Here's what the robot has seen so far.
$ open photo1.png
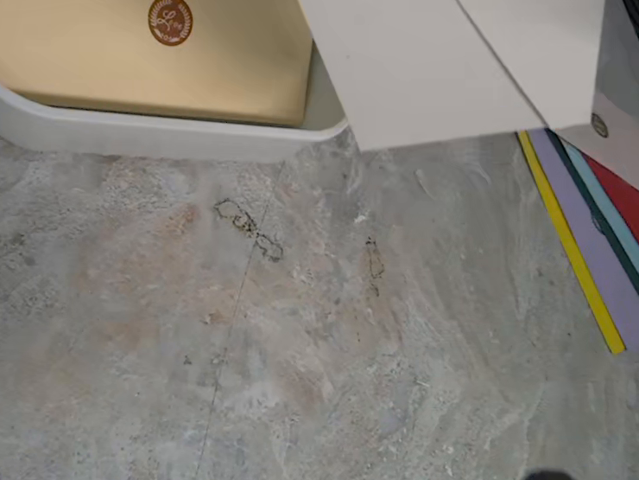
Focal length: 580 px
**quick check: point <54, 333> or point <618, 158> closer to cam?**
The closer one is point <54, 333>.

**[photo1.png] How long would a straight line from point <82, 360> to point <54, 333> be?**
0.8 inches or so.

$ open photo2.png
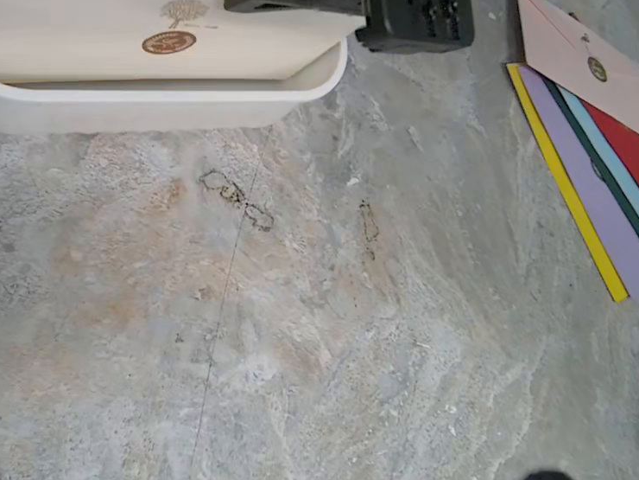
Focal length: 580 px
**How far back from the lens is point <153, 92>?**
Roughly 11.7 inches from the viewpoint.

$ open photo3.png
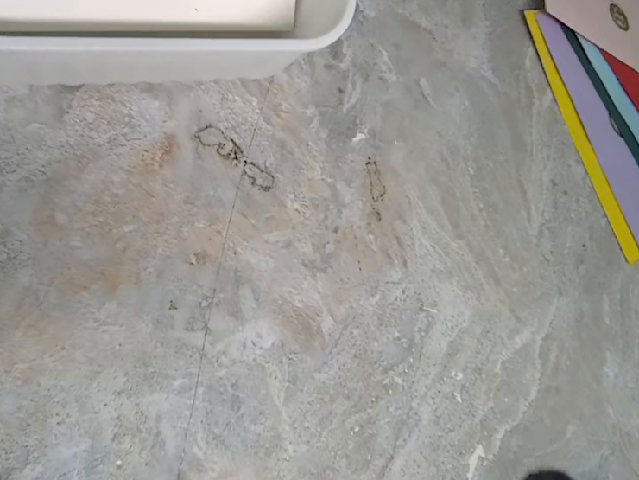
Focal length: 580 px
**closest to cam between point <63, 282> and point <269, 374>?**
Point <63, 282> is nearer the lens.

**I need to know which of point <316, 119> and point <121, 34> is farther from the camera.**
Point <316, 119> lies farther out.

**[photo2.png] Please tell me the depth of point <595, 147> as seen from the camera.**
Depth: 23.2 inches.

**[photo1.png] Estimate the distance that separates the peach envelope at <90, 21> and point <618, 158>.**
I get 22.8 inches.

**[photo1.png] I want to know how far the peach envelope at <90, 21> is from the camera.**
12.4 inches or so.

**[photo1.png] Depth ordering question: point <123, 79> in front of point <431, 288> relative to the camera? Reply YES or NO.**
YES

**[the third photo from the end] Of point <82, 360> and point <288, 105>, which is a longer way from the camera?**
Point <288, 105> sits farther back.

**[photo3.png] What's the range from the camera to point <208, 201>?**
The depth is 12.8 inches.

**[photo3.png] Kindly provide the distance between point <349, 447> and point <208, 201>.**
roughly 6.0 inches

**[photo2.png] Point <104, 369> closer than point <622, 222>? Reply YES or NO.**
YES

